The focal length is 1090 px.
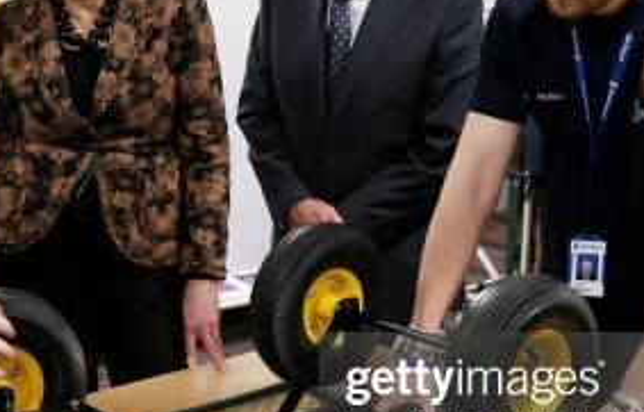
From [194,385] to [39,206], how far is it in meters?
0.52

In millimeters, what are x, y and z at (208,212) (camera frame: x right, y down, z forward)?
(-255, 15, 2440)

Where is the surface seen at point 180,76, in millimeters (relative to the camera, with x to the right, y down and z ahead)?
(-315, -290, 2431)

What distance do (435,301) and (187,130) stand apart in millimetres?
672

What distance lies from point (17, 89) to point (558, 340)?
124cm

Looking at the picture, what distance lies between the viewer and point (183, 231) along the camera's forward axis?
246 centimetres

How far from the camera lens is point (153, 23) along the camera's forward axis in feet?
7.83

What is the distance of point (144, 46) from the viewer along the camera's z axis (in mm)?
2363

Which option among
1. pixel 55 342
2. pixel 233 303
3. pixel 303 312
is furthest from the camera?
pixel 233 303

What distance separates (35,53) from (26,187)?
292 millimetres

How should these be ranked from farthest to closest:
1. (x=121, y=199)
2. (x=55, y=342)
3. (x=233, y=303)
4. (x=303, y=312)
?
(x=233, y=303) → (x=121, y=199) → (x=303, y=312) → (x=55, y=342)

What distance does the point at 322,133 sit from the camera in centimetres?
285

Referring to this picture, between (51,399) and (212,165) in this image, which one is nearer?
(51,399)

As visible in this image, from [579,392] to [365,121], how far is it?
1.09m

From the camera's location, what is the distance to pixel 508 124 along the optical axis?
224 cm

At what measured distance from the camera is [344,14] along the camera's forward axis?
112 inches

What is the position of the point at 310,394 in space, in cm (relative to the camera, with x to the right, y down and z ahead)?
(-2, 37, 214)

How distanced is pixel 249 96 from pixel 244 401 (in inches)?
42.8

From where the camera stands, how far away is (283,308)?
6.02 ft

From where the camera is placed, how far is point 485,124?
2.25 metres

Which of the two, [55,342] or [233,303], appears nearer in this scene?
[55,342]

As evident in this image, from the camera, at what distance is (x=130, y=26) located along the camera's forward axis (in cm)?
236

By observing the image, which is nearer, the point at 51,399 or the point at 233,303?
the point at 51,399
